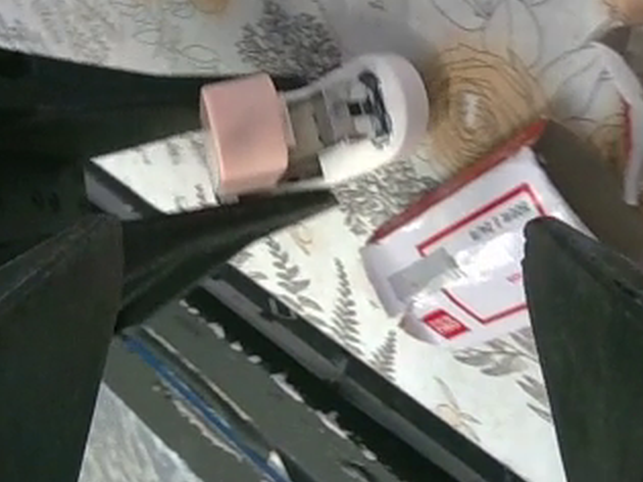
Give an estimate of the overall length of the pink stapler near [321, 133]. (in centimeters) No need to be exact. about 5 cm
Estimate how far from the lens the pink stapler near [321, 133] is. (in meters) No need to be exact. about 0.20 m
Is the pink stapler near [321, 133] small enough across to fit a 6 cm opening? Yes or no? yes
